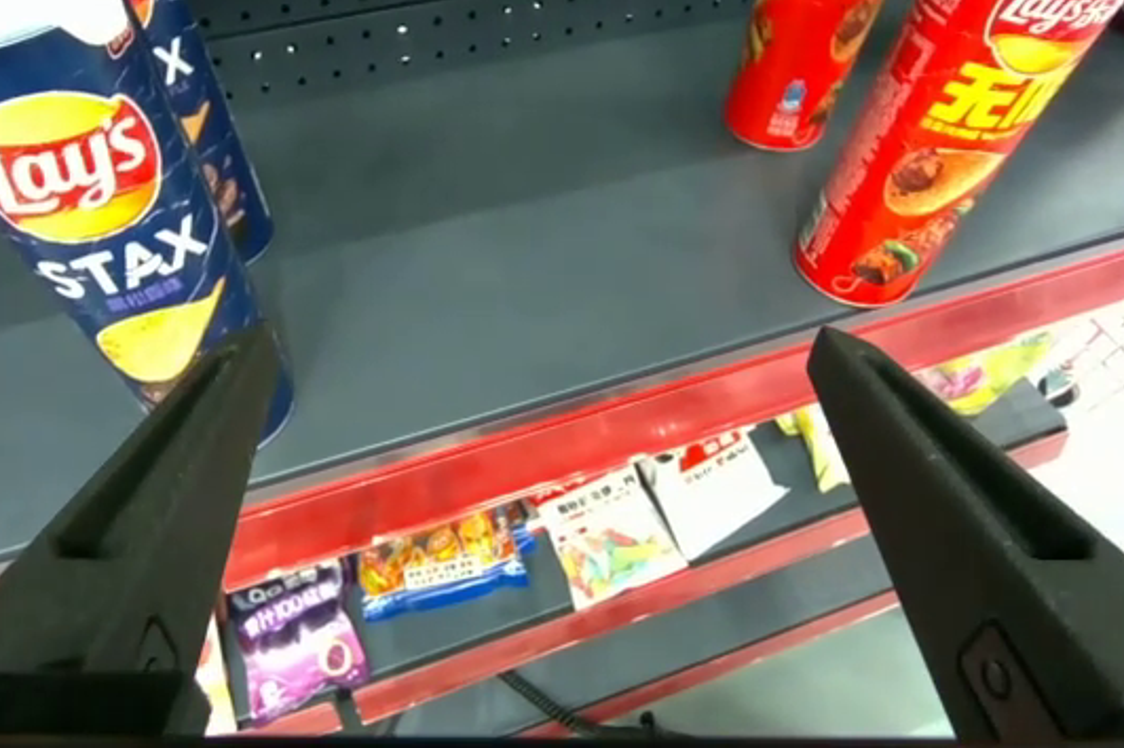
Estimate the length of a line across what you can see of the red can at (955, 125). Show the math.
Real size: about 6.5 cm
Endpoints: (882, 71), (1003, 160)
Size in pixels = sqrt((1003 - 882)^2 + (160 - 71)^2) = 150 px
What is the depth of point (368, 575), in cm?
67.3
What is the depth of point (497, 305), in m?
0.38
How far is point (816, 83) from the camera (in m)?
0.41
